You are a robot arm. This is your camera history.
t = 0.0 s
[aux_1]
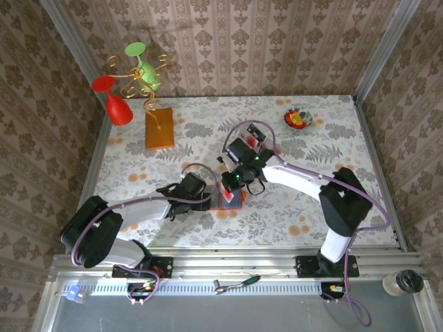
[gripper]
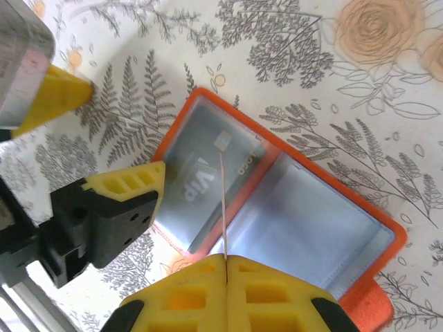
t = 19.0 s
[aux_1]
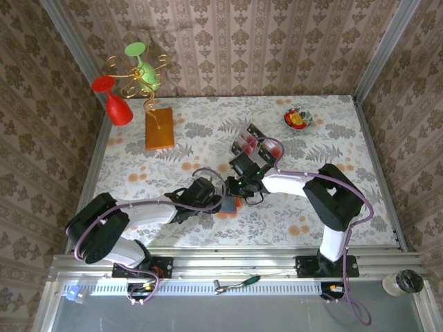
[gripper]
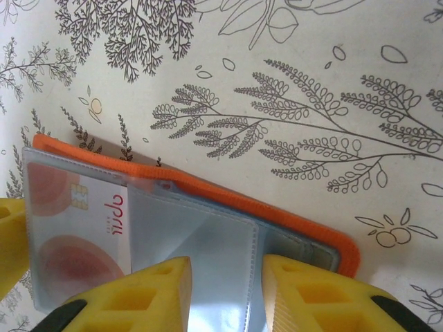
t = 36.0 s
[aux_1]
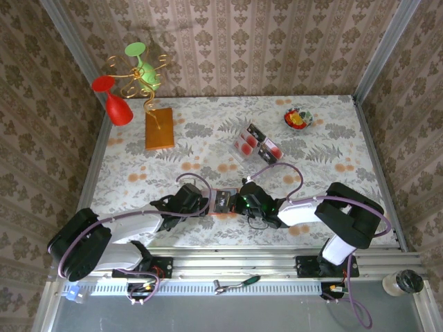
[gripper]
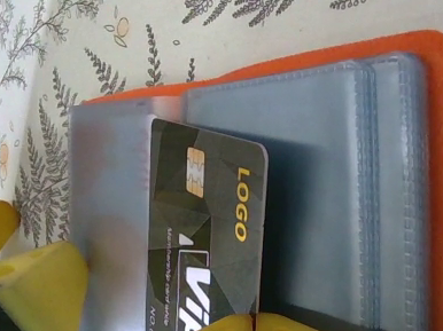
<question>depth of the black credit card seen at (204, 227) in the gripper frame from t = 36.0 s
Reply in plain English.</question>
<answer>Its depth is about 10.4 cm.</answer>
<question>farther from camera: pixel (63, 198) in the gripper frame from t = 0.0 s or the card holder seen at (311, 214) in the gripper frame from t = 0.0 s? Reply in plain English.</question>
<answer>The card holder seen at (311, 214) in the gripper frame from t = 0.0 s, it's more distant.</answer>
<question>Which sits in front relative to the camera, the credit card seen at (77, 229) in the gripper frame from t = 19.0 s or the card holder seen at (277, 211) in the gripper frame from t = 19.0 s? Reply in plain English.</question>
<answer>Should be the card holder.</answer>
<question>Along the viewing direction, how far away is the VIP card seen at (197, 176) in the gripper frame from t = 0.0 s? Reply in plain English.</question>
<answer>The VIP card seen at (197, 176) in the gripper frame from t = 0.0 s sits about 17.7 cm away.</answer>
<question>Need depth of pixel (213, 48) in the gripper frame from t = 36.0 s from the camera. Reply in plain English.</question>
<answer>About 13.2 cm.</answer>
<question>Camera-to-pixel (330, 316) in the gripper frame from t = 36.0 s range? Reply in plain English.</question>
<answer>Somewhere near 8.6 cm.</answer>
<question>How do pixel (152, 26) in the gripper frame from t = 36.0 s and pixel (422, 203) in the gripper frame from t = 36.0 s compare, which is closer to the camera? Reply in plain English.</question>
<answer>I'd say pixel (422, 203) in the gripper frame from t = 36.0 s.</answer>
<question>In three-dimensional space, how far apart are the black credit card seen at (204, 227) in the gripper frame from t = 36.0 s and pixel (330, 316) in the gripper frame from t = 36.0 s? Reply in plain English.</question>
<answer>It comes to 3.4 cm.</answer>
